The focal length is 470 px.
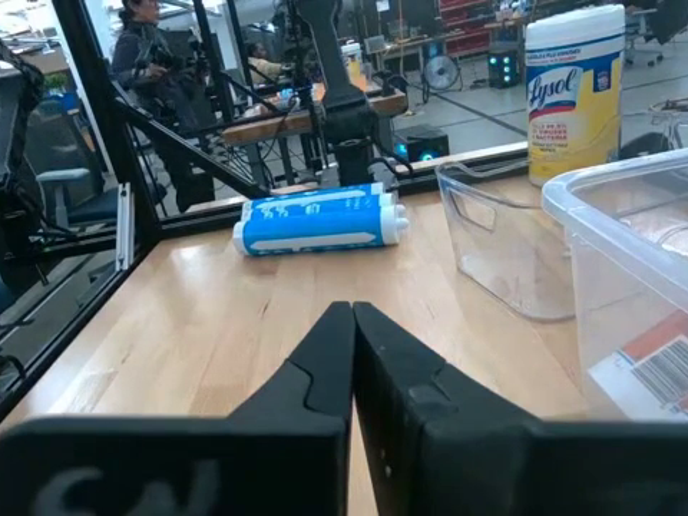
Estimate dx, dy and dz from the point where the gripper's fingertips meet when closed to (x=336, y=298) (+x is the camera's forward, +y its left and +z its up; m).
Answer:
(0.383, 0.009, -0.024)

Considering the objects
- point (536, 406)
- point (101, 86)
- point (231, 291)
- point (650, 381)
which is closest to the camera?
point (650, 381)

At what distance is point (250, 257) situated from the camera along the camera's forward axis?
2.095ft

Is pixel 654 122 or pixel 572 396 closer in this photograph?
pixel 572 396

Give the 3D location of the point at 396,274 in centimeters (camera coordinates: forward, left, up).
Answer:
(51.8, -5.5, -1.8)

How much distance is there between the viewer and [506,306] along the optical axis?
42.9 centimetres

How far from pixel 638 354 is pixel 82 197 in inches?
103.53

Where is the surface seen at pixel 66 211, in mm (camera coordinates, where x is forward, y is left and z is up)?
(2242, 1412, 238)

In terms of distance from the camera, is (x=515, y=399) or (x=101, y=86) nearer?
(x=515, y=399)

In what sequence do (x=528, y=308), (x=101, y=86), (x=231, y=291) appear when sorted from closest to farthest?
(x=528, y=308) → (x=231, y=291) → (x=101, y=86)

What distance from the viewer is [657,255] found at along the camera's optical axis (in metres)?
0.18

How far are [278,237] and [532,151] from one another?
0.37m

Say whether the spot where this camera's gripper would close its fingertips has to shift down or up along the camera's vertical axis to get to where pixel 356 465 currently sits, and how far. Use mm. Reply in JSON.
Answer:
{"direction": "down", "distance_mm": 112}

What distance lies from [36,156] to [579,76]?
250.8 centimetres

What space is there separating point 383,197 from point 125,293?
1.206ft

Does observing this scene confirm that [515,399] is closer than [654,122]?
Yes

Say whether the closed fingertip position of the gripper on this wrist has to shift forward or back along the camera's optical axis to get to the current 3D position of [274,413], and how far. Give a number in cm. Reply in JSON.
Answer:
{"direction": "back", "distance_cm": 5.0}

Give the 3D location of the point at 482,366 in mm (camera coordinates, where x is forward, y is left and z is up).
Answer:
(363, -103, -82)

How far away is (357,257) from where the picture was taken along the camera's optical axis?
577mm

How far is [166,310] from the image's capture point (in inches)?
21.10

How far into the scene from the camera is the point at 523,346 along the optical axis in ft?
1.23

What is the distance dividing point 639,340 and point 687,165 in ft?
0.34

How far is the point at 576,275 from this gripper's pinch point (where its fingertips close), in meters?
0.20

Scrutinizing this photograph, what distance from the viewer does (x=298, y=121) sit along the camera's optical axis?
6.312 ft

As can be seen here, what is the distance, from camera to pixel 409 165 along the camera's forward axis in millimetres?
800

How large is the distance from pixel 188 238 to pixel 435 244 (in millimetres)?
414

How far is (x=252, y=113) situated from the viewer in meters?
2.17
